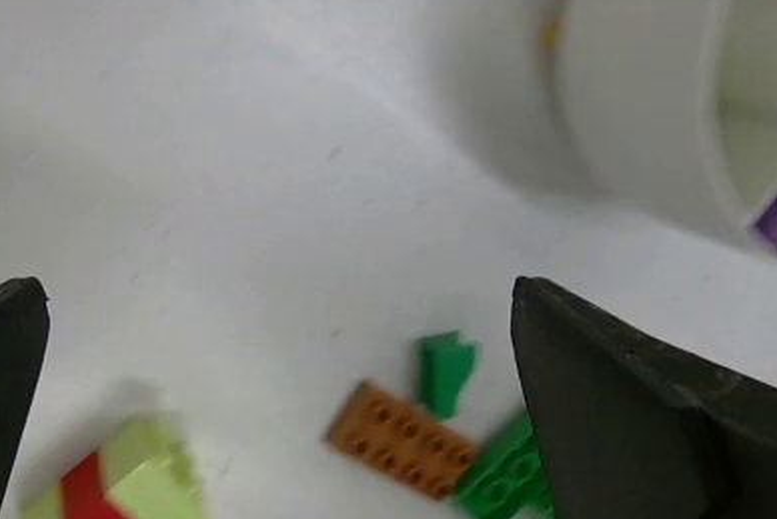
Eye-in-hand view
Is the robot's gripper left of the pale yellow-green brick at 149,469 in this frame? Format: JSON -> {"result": false}
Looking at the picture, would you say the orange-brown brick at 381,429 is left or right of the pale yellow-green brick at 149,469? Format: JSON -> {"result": "right"}
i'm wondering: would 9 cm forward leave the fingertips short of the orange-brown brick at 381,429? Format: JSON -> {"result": false}
